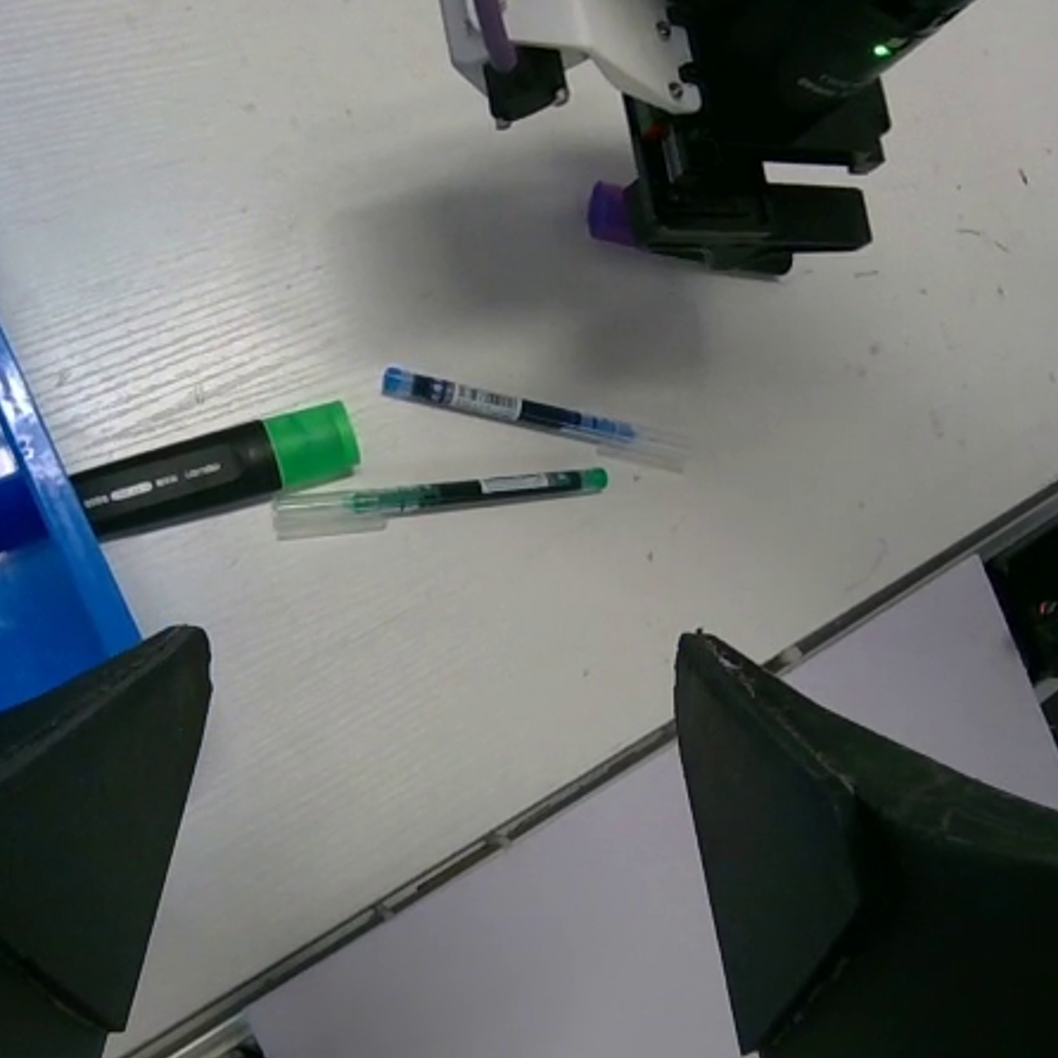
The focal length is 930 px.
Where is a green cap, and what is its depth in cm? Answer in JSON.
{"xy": [316, 451], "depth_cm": 35.1}
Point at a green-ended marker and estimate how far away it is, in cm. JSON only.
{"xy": [359, 511], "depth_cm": 36.2}
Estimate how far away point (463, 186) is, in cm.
40.1
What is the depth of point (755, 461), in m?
0.434
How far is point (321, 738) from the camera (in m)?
0.353
